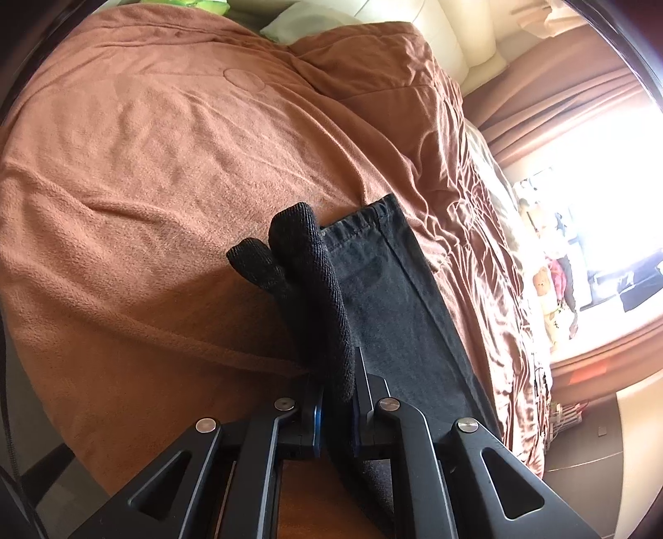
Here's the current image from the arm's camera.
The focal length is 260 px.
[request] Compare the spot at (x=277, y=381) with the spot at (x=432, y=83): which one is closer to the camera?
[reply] The spot at (x=277, y=381)
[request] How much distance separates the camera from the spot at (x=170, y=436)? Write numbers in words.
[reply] Three inches
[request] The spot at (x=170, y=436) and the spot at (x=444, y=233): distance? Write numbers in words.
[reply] Seventeen inches
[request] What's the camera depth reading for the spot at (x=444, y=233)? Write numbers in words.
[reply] Sixteen inches
